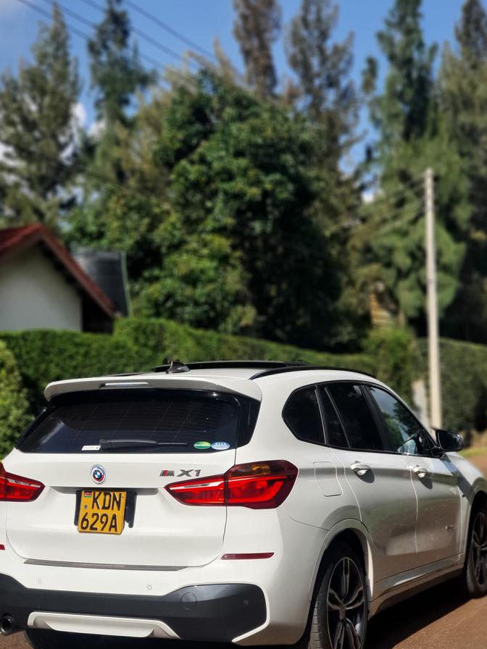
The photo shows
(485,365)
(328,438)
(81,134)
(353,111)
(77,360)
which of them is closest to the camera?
(328,438)

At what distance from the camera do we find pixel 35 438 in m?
4.92

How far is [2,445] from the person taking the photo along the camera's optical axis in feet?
42.6

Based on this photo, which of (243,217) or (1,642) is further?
(243,217)

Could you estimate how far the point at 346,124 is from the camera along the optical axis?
3847 cm

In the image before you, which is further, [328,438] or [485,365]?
[485,365]

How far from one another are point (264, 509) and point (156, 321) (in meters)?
13.0

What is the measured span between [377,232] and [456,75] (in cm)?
1033

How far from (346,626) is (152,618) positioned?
1165 millimetres

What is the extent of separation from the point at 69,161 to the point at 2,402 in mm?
34804

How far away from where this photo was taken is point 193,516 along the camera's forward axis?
425 cm

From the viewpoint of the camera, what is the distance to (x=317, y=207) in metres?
30.8

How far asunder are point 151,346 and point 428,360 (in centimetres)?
1229

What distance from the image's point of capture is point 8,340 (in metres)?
13.9

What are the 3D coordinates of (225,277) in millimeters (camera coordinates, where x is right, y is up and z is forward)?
(-491, 1260, 23620)

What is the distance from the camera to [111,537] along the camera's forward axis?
14.3 ft

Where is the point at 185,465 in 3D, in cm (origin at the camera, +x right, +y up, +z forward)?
(-28, -68, 430)

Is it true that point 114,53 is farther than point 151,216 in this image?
Yes

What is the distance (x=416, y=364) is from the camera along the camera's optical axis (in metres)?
26.8

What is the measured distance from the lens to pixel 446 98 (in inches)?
1495

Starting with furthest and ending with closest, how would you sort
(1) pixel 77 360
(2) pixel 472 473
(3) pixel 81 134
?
(3) pixel 81 134
(1) pixel 77 360
(2) pixel 472 473

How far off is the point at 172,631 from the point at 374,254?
2993cm

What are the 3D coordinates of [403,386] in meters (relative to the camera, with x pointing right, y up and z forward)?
(4.73, -1.83, 26.27)
